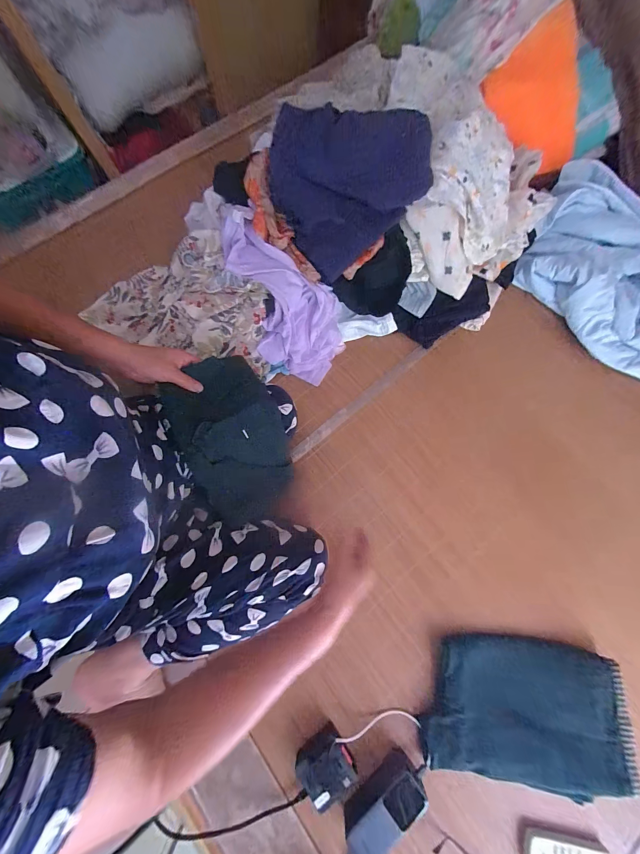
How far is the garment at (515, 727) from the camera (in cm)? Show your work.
Edge pixels: (417, 715), (637, 765)
True size ≈ 36.9 cm
Apparent size = √((637 − 417)² + (765 − 715)²) = 226 px
Focal length ≈ 290 px
Distance = focal length × true size ÷ apparent size = 290 × 36.9 ÷ 226 = 47.3 cm
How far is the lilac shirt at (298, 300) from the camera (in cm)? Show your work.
Edge pixels: (221, 239), (343, 348)
True size ≈ 33.6 cm
Apparent size = √((343 − 221)² + (348 − 239)²) = 164 px
Distance = focal length × true size ÷ apparent size = 290 × 33.6 ÷ 164 = 59.4 cm
